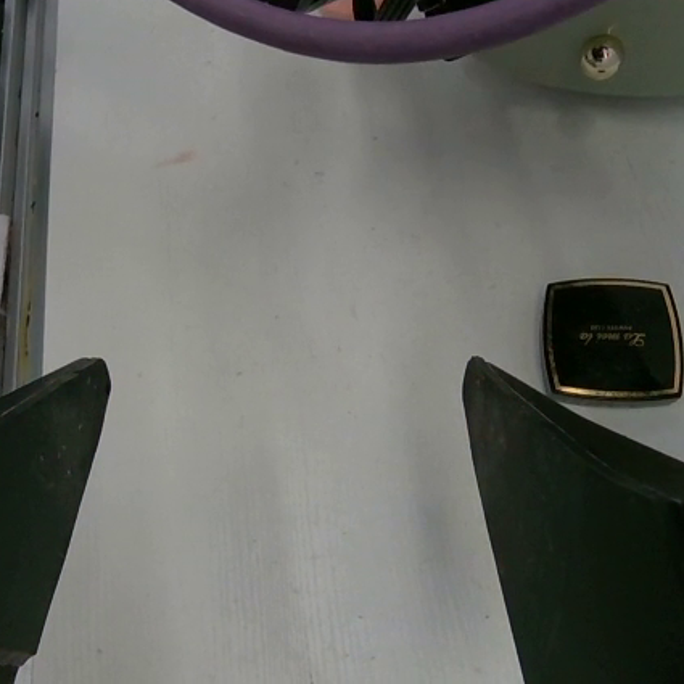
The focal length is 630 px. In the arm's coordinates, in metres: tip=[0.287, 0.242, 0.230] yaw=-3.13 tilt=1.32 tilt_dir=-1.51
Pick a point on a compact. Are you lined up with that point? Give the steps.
Compact: at (613, 338)
Where the gripper would land, going straight down: (374, 500)
Error right in the image ~ 0.129 m
Error up in the image ~ 0.075 m
Image right, in the arm's axes = (cos(yaw), sin(yaw)) = (cos(-3.13), sin(-3.13)) = (-1.000, -0.012)
Image up, in the arm's axes = (-sin(yaw), cos(yaw)) = (0.012, -1.000)
Move = error right * image right + error up * image up = 0.129 * (-1.000, -0.012) + 0.075 * (0.012, -1.000) = (-0.128, -0.077) m
Target = tip + move = (0.287, 0.242) + (-0.128, -0.077) = (0.159, 0.165) m
Length of the move = sqrt((-0.128)**2 + (-0.077)**2) = 0.149 m
Lined up (within 0.02 m)? 0.149 >= 0.02, so no
